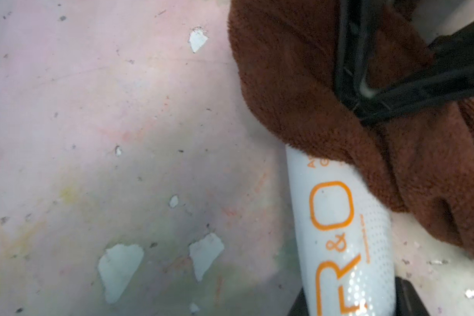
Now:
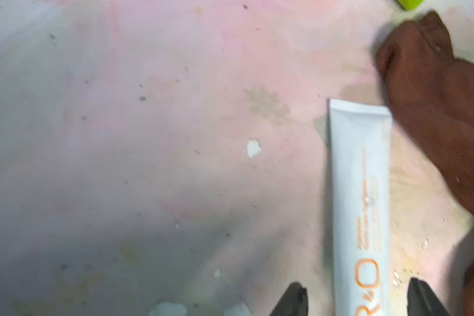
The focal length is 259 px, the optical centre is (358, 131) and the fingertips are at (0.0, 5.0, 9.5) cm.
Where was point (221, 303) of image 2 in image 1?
[184, 236]
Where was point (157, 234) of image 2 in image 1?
[97, 165]
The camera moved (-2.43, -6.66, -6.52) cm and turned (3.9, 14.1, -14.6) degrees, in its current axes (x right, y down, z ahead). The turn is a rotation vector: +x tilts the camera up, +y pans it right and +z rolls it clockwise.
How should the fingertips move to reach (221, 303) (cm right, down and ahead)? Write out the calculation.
Same point in image 1: (184, 236)
Lens distortion: small
Corrected for the turn = (184, 236) rotated by (-3.9, -14.1, 14.6) degrees = (30, 216)
Shift in x = 30 - 221 = -191 px
Pixels from centre = 30 - 358 = -328 px
Depth = (focal length * move right - pixels from centre * move ahead) / shift = (259 * (-2.43) - (-328) * (-6.52)) / (-191) = (-629.37 - 2138.56) / (-191) = -2767.93 / (-191) = 14.5 cm
Right of the camera: about -7.7 cm
Down from the camera: about 9.0 cm
Offset = (right, down, depth) - fingertips = (-7.7, 9.0, 14.5) - (0.0, 5.0, 9.5) = (-7.7, 4.0, 5.0) cm
Between the fingers? no
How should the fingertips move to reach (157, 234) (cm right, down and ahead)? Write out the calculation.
Same point in image 1: (97, 165)
Lens distortion: small
Corrected for the turn = (97, 165) rotated by (-3.9, -14.1, 14.6) degrees = (-83, 96)
Shift in x = -83 - 157 = -240 px
Pixels from centre = -83 - 358 = -441 px
Depth = (focal length * move right - pixels from centre * move ahead) / shift = (259 * (-2.43) - (-441) * (-6.52)) / (-240) = (-629.37 - 2875.32) / (-240) = -3504.69 / (-240) = 14.6 cm
Right of the camera: about -11.3 cm
Down from the camera: about 5.4 cm
Offset = (right, down, depth) - fingertips = (-11.3, 5.4, 14.6) - (0.0, 5.0, 9.5) = (-11.3, 0.4, 5.1) cm
Between the fingers? no
